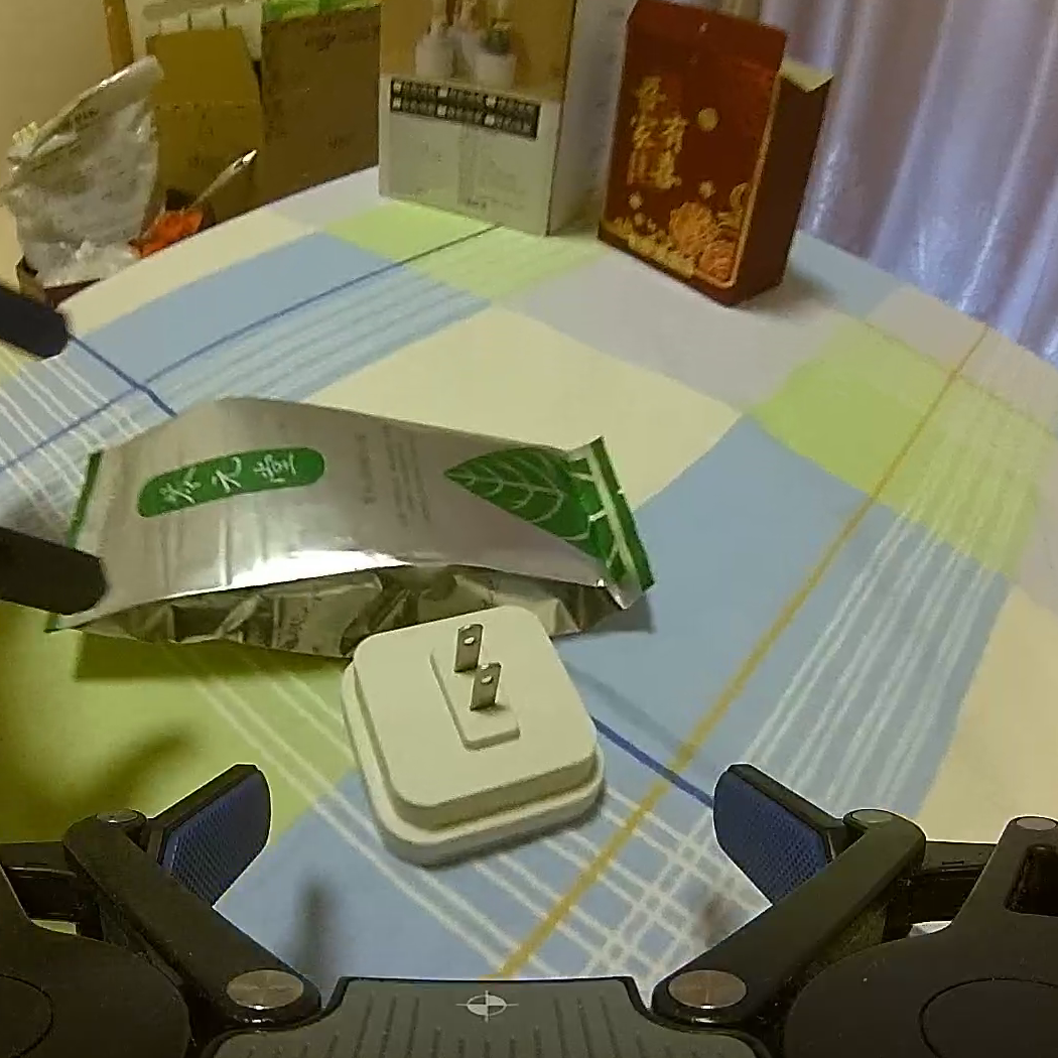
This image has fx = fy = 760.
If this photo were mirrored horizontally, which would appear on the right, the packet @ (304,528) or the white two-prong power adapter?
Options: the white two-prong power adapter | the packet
the packet
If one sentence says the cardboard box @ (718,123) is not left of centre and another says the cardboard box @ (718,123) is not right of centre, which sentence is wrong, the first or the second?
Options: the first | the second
the second
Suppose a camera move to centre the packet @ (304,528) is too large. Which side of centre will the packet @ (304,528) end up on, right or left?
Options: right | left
right
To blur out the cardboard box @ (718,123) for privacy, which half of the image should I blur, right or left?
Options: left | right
right
